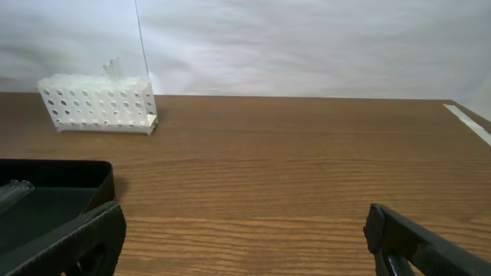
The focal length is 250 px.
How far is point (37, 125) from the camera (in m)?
0.493
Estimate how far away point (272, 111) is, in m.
0.570
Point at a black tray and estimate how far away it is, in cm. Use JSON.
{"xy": [74, 183], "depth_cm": 33.9}
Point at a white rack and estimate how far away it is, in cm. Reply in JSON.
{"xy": [94, 103], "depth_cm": 44.2}
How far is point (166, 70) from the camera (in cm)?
59.9
